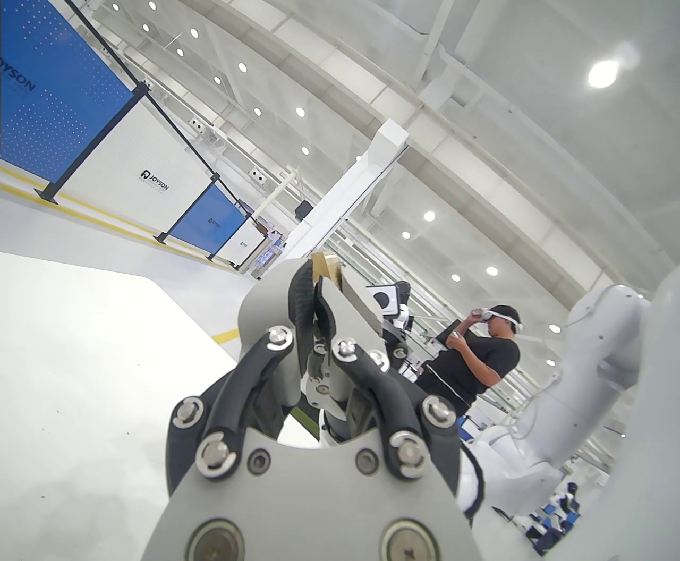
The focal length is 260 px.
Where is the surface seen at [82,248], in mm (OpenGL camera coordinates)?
(-1645, 242, -1658)

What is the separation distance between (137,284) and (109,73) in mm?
2063

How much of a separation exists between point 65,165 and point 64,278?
2.228 m

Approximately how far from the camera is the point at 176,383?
0.399 m

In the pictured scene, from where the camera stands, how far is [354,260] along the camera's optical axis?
6.402 m

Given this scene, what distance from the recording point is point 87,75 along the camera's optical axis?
4.857 ft

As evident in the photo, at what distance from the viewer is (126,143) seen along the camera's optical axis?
2040 millimetres

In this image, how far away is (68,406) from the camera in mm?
241

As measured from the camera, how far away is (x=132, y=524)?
0.652 feet

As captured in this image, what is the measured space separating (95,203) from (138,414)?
2774mm

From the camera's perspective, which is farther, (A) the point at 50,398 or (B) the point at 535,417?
(B) the point at 535,417

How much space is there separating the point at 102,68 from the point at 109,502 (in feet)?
8.084

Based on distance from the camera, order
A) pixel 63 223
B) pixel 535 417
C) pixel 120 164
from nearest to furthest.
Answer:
pixel 535 417
pixel 63 223
pixel 120 164

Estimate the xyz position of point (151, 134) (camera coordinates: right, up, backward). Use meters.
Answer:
(-1.511, 1.323, -2.163)

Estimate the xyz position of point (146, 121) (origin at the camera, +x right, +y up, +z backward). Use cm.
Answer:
(-148.4, 137.3, -204.5)

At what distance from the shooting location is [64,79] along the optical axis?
4.554 ft

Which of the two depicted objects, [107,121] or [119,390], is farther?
[107,121]

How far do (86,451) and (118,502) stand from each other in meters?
0.057

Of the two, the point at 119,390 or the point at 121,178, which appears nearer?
the point at 119,390

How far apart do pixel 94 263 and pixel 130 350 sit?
178.1cm

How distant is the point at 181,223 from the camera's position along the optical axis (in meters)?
3.319

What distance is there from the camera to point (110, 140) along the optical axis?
191.6cm

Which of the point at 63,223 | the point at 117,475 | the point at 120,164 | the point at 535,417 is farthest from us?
the point at 120,164
